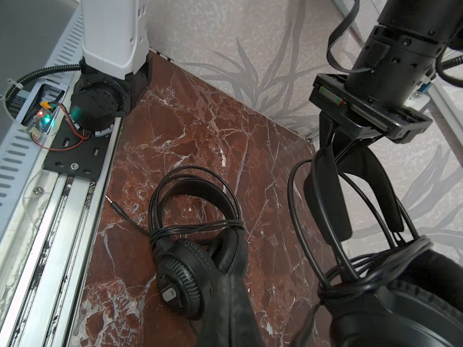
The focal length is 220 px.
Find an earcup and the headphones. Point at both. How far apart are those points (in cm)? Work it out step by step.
Earcup: at (229, 245), depth ≈ 33.9 cm
Headphones: at (189, 267), depth ≈ 28.5 cm
Difference across the image ≈ 5.2 cm
Depth difference = 33.9 - 28.5 = 5.4 cm
Distance = √(difference across the image² + depth difference²) = √(5.2² + 5.4²) = 7.5 cm
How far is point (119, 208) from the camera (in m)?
0.35
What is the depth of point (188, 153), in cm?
48.1
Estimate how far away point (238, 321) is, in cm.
6.7
